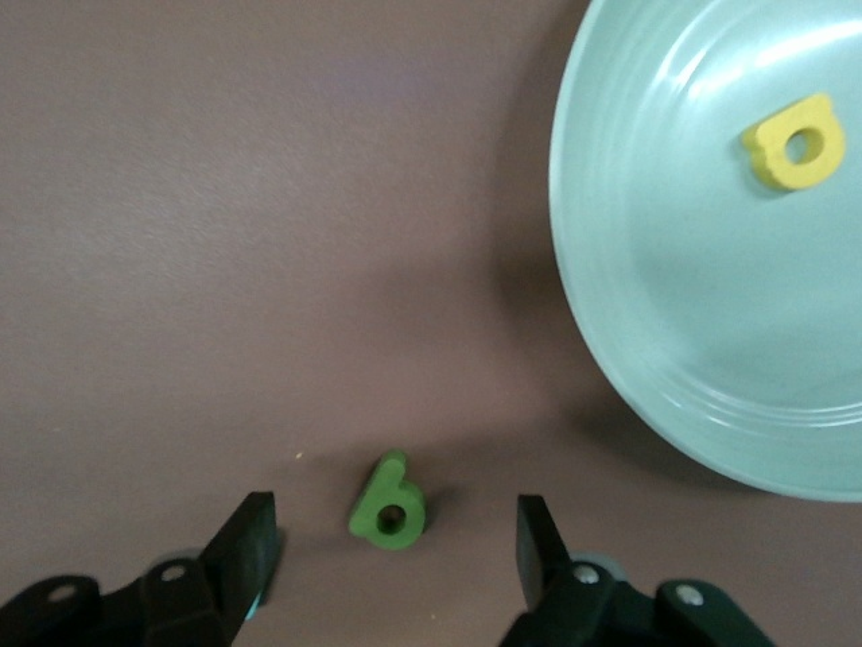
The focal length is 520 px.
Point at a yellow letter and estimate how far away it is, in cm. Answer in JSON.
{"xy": [792, 139], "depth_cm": 16.0}
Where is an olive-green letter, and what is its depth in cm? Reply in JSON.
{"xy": [389, 502], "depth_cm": 18.0}
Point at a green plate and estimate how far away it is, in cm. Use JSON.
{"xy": [672, 270], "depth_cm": 16.8}
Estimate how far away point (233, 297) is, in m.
0.175
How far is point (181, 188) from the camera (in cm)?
16.9
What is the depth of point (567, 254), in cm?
14.5
